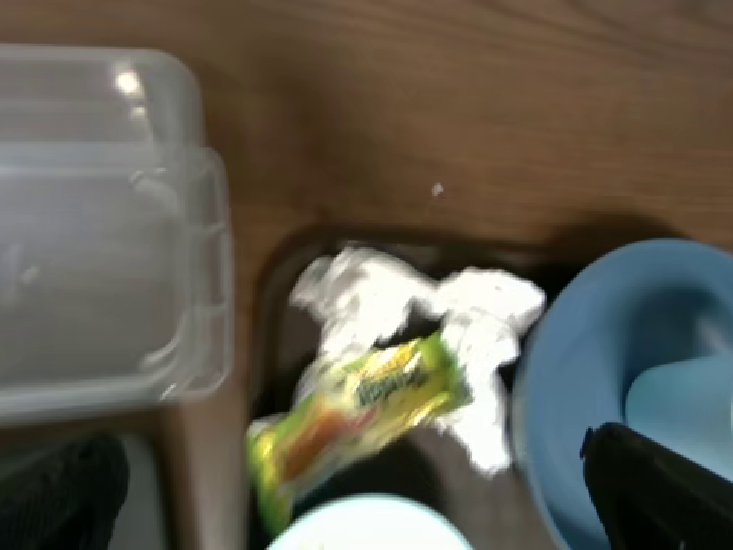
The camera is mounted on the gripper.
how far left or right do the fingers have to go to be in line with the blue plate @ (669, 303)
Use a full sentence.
The left/right gap between the gripper fingers and the blue plate @ (669, 303) measures 205 millimeters to the right.

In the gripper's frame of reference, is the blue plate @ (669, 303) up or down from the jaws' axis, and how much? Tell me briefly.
Move the gripper 83 millimeters down.

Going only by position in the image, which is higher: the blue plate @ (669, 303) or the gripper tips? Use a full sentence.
In the image, the blue plate @ (669, 303) appears higher than the gripper tips.

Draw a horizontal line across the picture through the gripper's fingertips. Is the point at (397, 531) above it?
No.

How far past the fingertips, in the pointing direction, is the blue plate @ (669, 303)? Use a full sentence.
The remaining forward travel before the fingers are even with the blue plate @ (669, 303) is 207 millimeters.

